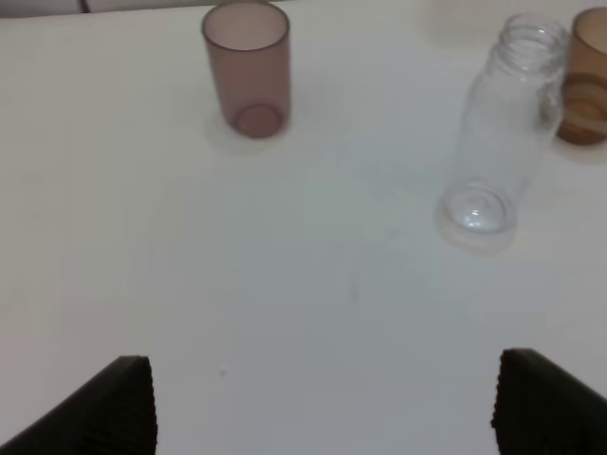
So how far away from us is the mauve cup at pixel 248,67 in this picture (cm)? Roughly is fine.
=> 46
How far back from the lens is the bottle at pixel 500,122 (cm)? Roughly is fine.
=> 39
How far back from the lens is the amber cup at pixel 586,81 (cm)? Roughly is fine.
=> 47
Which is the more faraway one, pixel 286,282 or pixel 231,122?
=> pixel 231,122
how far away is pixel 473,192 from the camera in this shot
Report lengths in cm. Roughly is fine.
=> 45
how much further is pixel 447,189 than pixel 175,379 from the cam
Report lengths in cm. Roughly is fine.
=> 9
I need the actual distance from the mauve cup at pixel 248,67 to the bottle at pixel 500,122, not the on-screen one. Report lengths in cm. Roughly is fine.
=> 20
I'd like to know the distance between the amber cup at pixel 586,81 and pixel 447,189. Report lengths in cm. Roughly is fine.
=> 14
